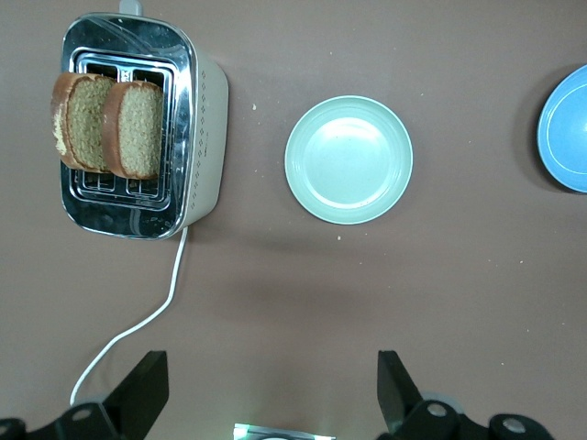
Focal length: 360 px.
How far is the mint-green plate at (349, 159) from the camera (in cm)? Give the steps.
Physical size ~ 19.8 cm
Edge pixels: (348, 96), (348, 224)
Size in pixels = 224 - 96 = 128 px
Depth = focal length * physical size / size in pixels = 360 * 19.8 / 128 = 55.7 cm
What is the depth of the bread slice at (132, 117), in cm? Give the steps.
Physical size ~ 10.1 cm
Edge pixels: (129, 178), (134, 81)
Size in pixels = sqrt((134 - 129)**2 + (178 - 81)**2) = 97 px
Depth = focal length * physical size / size in pixels = 360 * 10.1 / 97 = 37.5 cm
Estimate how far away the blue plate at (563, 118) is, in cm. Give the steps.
Physical size ~ 15.3 cm
Edge pixels: (562, 82), (562, 182)
Size in pixels = 182 - 82 = 100 px
Depth = focal length * physical size / size in pixels = 360 * 15.3 / 100 = 55.1 cm
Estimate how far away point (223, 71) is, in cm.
55.5
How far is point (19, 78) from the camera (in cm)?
56.9
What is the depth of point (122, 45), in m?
0.380
